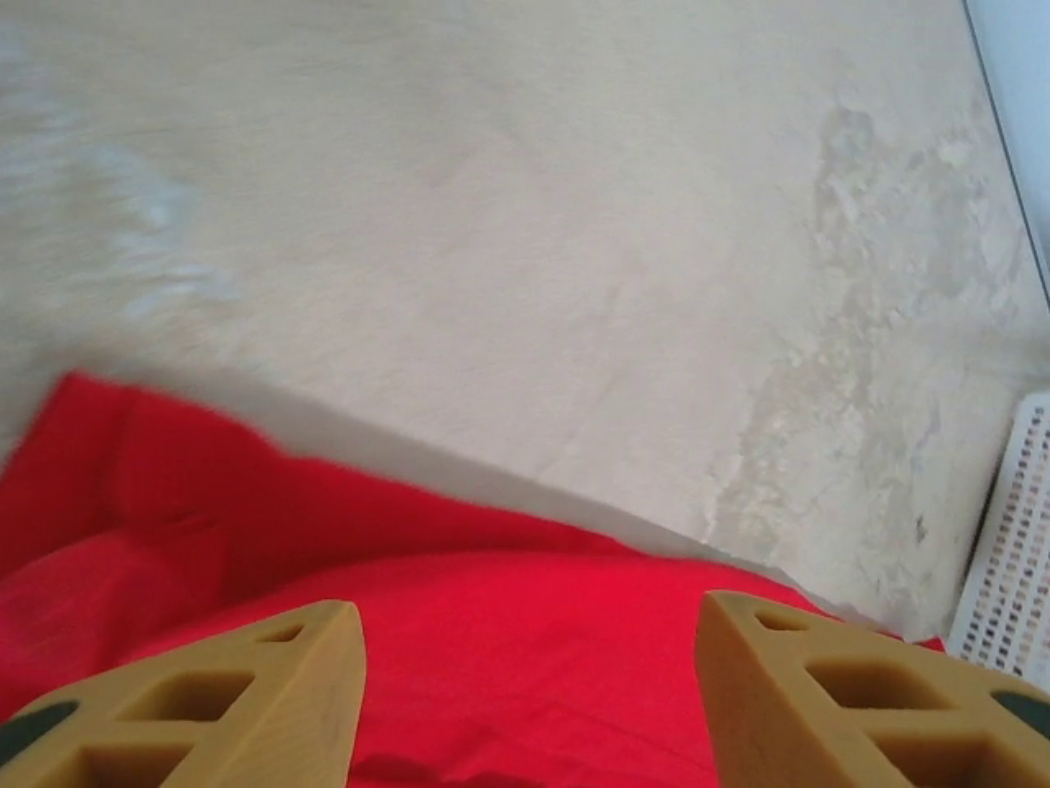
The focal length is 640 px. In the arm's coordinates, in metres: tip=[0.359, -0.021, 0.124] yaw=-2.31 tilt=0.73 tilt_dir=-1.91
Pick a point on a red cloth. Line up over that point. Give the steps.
Red cloth: pixel (530, 641)
Going straight down, the gripper lands at: (277, 458)
Error right in the picture ≈ 0.089 m
Error up in the picture ≈ -0.088 m
Picture right, in the arm's axes = (cos(yaw), sin(yaw)) = (cos(-2.31), sin(-2.31)) = (-0.674, -0.739)
Picture up, in the arm's axes = (-sin(yaw), cos(yaw)) = (0.739, -0.674)
Move = error right * picture right + error up * picture up = 0.089 * (-0.674, -0.739) + (-0.088) * (0.739, -0.674) = (-0.125, -0.006) m
New position = tip + move = (0.359, -0.021) + (-0.125, -0.006) = (0.234, -0.027) m
Distance to move = sqrt((-0.125)^2 + (-0.006)^2) = 0.125 m
Lined up before the move (within 0.02 m)? 0.125 >= 0.02, so no
